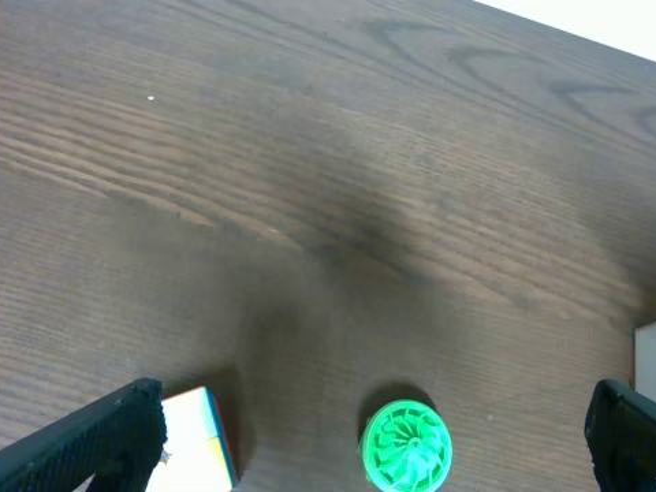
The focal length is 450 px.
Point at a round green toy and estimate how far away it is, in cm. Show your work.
Position in the image: (407, 439)
Edge pixels: (360, 446), (451, 446)
Size in pixels = 451 - 360 = 91 px
True size: about 5.3 cm
Depth = focal length * true size / size in pixels = 450 * 5.3 / 91 = 26.2 cm
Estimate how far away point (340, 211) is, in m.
0.34
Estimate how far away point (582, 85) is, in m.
0.46
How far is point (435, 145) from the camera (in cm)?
38.5
